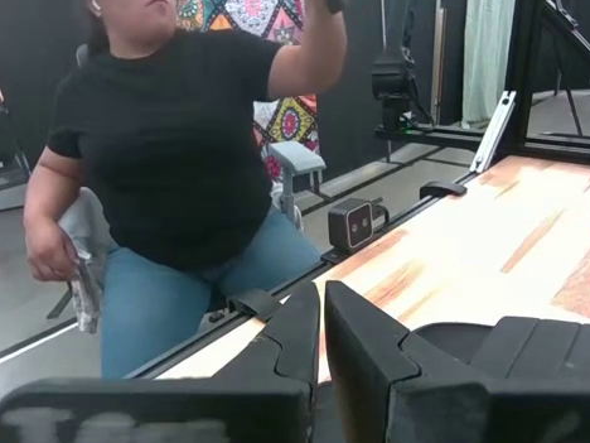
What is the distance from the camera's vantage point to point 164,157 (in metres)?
0.586

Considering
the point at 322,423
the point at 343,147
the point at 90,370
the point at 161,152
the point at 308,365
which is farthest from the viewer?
the point at 343,147

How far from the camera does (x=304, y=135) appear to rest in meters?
2.576

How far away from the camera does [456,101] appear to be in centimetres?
366.7

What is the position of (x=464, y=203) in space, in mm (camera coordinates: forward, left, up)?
(553, -226, 24)

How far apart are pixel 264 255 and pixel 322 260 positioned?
233mm

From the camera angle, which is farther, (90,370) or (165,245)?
(90,370)

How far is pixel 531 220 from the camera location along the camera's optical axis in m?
0.492

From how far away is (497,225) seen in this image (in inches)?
19.27

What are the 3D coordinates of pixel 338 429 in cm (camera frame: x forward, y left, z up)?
(24.5, -2.6, -12.5)

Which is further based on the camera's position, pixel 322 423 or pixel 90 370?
pixel 90 370

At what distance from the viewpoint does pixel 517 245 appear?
444 millimetres

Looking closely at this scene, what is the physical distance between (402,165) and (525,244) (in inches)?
108.82

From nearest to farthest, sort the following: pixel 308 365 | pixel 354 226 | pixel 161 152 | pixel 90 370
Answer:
pixel 308 365 < pixel 354 226 < pixel 161 152 < pixel 90 370

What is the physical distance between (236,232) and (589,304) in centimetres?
46.5

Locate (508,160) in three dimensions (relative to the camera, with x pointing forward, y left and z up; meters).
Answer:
(0.685, -0.353, 0.100)

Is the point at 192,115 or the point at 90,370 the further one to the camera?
the point at 90,370

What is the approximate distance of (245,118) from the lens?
636 mm

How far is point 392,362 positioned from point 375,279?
13.86 inches

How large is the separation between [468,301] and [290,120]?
2205 mm

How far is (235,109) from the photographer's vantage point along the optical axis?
618 mm

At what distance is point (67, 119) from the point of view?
23.47 inches

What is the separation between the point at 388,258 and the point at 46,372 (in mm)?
1323
